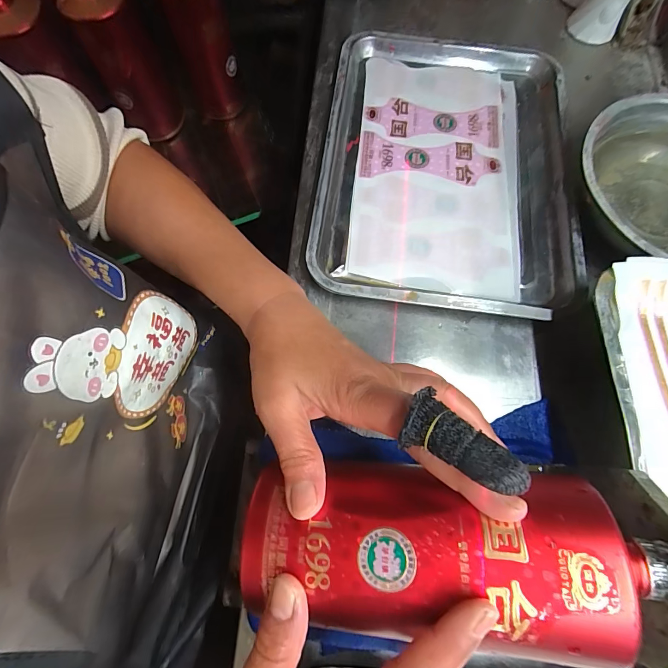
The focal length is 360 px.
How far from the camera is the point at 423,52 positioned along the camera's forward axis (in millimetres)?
433

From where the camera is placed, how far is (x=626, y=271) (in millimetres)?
281

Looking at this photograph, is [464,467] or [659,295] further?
[659,295]

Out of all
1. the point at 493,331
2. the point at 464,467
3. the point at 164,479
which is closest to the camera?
the point at 464,467

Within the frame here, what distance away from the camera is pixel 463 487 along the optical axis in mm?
173

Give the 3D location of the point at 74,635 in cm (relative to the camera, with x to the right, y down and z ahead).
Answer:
(-11.5, 13.3, 16.0)

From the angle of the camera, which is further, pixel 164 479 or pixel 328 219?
pixel 328 219

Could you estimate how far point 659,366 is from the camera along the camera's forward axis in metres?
0.28

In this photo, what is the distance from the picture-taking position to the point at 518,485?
0.461 ft

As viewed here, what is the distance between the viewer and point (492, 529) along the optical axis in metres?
0.17

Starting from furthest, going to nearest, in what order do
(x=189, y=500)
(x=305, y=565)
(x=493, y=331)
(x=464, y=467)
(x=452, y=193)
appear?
(x=452, y=193) > (x=493, y=331) > (x=189, y=500) > (x=305, y=565) > (x=464, y=467)

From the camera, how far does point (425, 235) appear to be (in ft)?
1.18

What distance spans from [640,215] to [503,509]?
1.226 ft

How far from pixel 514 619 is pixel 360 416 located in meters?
0.11

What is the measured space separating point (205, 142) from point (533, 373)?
64.5 centimetres

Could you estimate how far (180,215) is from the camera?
263mm

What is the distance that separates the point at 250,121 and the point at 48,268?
0.53 metres

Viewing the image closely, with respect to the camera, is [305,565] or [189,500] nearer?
[305,565]

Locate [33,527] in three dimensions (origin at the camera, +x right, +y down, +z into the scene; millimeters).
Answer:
(-131, 85, 158)

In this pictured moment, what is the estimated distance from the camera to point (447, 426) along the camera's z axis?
0.16 meters

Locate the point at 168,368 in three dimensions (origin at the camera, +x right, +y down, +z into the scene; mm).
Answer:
(-119, 25, 260)

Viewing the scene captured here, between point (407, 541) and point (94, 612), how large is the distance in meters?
0.15

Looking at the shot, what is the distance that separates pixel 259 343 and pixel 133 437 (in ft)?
0.35
